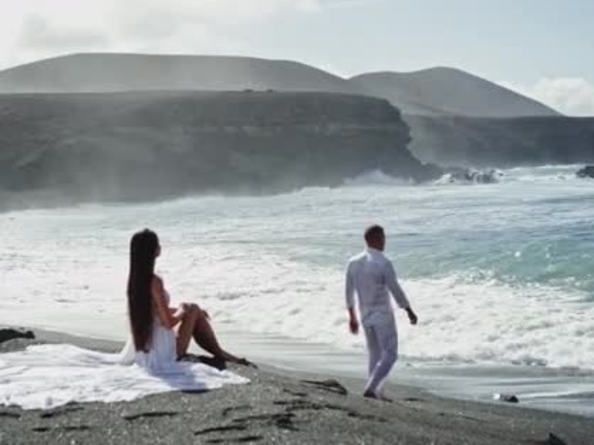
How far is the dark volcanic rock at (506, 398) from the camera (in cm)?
919.5
